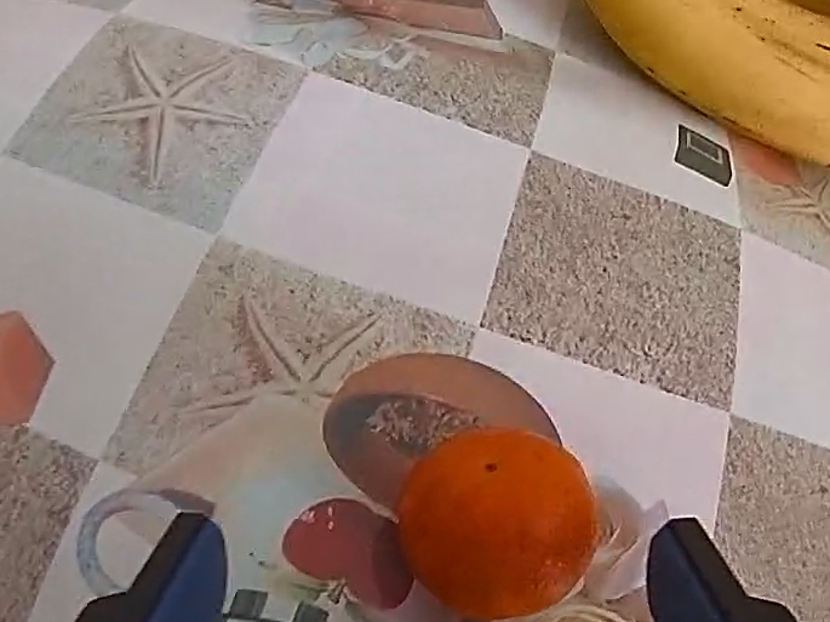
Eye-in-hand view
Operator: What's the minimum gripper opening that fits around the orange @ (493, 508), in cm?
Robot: 3.5 centimetres
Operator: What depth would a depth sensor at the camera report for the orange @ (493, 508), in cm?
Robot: 12.4 centimetres
